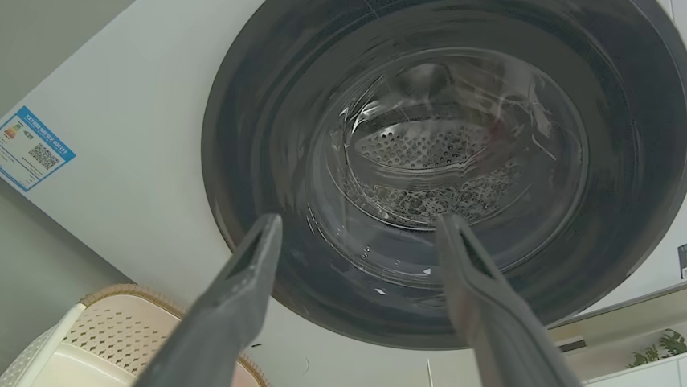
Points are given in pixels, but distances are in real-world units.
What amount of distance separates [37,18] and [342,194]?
1.814 ft

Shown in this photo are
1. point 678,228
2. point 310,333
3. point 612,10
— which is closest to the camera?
point 612,10

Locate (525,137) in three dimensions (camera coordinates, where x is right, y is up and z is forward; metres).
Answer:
(0.187, 0.058, 0.397)

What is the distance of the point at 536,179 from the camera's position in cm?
42.2

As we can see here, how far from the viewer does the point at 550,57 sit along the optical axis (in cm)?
32.8

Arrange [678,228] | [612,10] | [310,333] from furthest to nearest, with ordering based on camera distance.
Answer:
[310,333] → [678,228] → [612,10]

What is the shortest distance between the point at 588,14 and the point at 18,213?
2.124 feet

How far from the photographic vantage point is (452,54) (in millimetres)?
346

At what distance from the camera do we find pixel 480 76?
1.188 feet

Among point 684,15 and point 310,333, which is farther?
point 310,333

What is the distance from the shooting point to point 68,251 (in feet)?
1.72

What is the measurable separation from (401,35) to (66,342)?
46.9 cm

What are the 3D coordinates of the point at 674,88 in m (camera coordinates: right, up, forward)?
(0.280, 0.090, 0.316)

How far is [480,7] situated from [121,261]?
510mm

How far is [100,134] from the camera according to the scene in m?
0.42

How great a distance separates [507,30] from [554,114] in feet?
0.33

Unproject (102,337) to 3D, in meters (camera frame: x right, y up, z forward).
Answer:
(-0.271, -0.162, 0.434)

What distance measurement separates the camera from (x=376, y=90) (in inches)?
15.13

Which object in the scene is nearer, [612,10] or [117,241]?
[612,10]

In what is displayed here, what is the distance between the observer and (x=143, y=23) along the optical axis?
0.36m

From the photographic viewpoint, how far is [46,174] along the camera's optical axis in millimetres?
455

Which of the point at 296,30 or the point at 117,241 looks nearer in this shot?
the point at 296,30

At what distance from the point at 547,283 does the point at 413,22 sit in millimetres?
346
